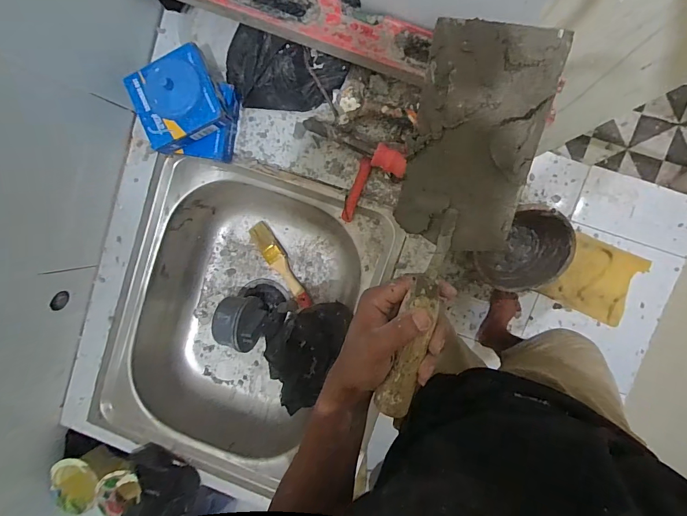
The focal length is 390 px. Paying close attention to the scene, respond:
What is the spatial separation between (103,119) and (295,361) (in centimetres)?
48.1

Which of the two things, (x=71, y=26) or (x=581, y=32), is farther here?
(x=71, y=26)

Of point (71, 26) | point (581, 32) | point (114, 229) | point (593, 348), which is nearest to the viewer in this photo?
point (581, 32)

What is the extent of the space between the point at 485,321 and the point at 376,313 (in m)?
1.141

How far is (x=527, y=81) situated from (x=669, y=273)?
1.408 m

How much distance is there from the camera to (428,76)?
298 mm

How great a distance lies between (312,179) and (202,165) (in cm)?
17.5

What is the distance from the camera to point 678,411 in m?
1.130

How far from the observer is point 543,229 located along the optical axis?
1273 millimetres

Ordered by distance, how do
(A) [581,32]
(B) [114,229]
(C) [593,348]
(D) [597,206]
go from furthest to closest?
(D) [597,206] > (C) [593,348] > (B) [114,229] > (A) [581,32]

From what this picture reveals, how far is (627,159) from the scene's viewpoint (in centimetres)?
135.9

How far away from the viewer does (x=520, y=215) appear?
1305 mm

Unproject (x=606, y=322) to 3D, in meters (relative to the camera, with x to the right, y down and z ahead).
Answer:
(0.909, 0.223, 1.339)

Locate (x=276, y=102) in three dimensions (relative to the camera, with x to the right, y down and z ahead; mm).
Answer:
(-95, -221, 550)

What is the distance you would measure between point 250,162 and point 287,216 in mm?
145

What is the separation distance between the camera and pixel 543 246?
1.269 metres

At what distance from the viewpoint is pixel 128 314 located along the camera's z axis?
630mm

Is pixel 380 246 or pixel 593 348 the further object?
pixel 593 348

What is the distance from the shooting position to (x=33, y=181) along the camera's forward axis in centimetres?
51.2

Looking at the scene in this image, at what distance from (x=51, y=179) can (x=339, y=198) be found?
1.304 feet

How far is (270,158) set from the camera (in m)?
0.578

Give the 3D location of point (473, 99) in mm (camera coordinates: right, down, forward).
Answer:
(98, -120, 292)

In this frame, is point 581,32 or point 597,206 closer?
point 581,32
